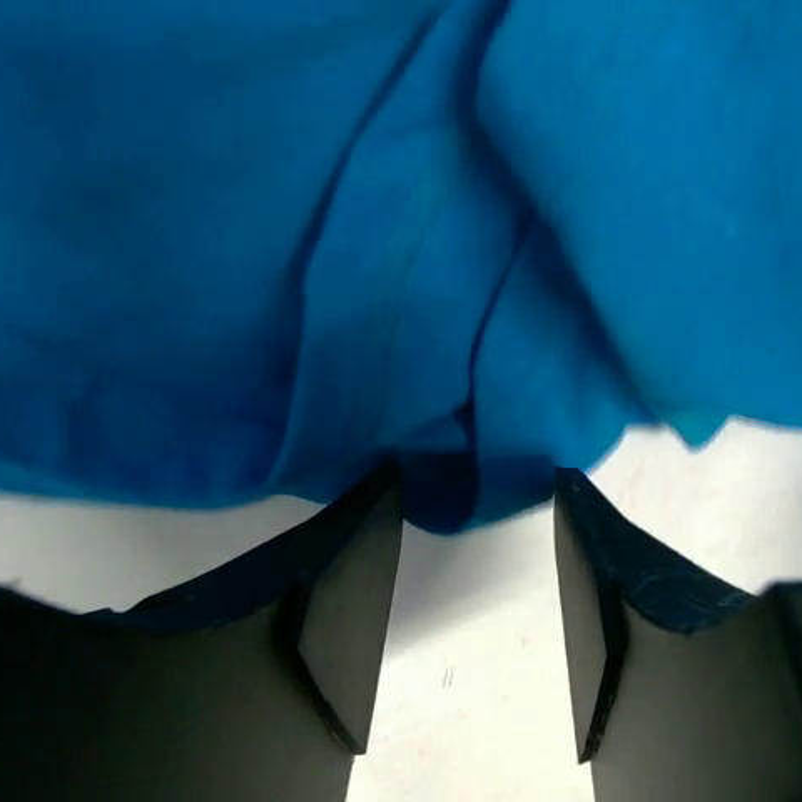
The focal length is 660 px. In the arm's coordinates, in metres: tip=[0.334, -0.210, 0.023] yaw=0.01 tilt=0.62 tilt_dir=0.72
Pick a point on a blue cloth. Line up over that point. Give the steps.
Blue cloth: at (301, 241)
Where the gripper would land: (474, 480)
Offset right in the image ≈ -0.029 m
Offset up in the image ≈ 0.055 m
Image right, in the arm's axes = (cos(yaw), sin(yaw)) = (cos(0.01), sin(0.01)) = (1.000, 0.010)
Image up, in the arm's axes = (-sin(yaw), cos(yaw)) = (-0.010, 1.000)
Move = offset right × image right + offset up × image up = -0.029 × (1.000, 0.010) + 0.055 × (-0.010, 1.000) = (-0.030, 0.055) m
Target = tip + move = (0.334, -0.210) + (-0.030, 0.055) = (0.304, -0.155) m
Length of the move = √((-0.030)² + 0.055²) = 0.063 m
Lined up before moving (within 0.02 m)? 0.063 ≥ 0.02, so no
